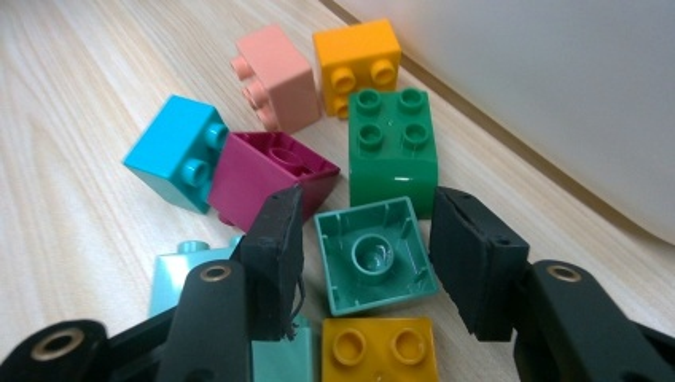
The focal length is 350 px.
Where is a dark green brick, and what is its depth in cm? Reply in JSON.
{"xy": [394, 148], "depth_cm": 12.5}
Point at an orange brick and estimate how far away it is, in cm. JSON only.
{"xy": [358, 64], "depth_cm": 13.2}
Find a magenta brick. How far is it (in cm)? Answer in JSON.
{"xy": [268, 175], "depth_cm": 11.3}
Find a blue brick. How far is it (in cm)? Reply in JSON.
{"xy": [177, 152], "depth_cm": 11.6}
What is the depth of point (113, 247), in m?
0.134
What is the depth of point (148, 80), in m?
0.174
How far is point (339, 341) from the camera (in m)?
0.096
